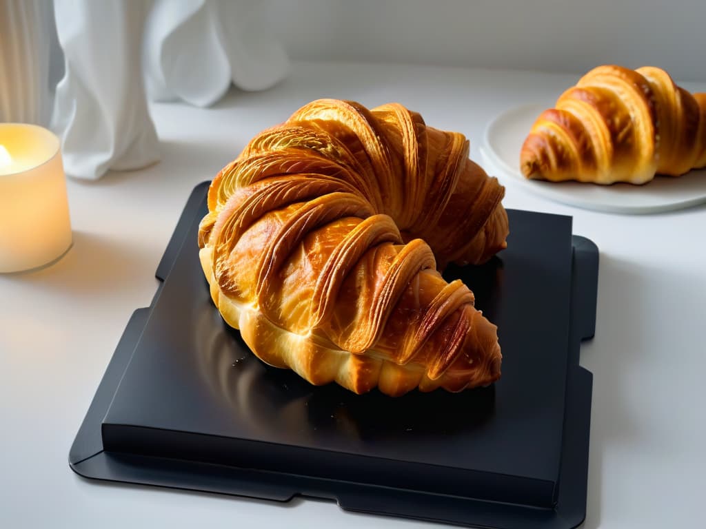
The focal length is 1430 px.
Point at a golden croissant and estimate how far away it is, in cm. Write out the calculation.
Position in the image: (355, 250)
Opposite edges: (243, 152), (499, 372)
Apparent size = √((499 − 243)² + (372 − 152)²) = 338 px
Actual size ≈ 15.0 cm
Distance from the camera = focal length × actual size / apparent size = 1430 × 15.0 / 338 = 63.5 cm
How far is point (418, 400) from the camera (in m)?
0.64
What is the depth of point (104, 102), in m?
0.81
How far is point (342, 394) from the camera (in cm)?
63.9
